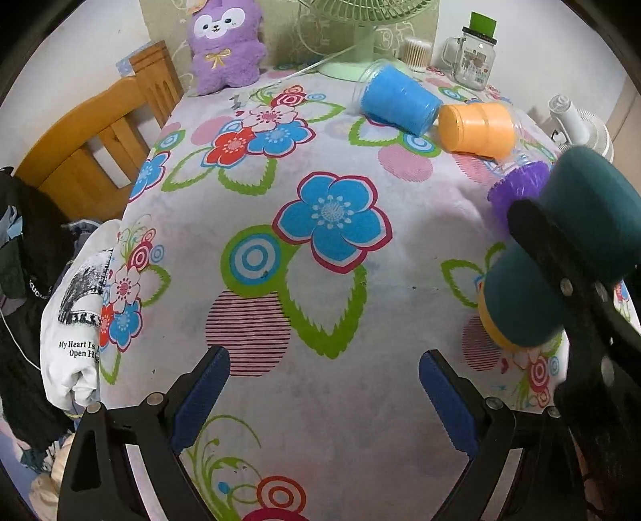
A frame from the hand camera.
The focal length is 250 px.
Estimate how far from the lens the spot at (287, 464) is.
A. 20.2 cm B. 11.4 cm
B
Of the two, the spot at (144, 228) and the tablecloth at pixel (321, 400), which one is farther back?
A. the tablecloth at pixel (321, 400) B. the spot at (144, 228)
B
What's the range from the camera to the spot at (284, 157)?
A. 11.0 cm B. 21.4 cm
B
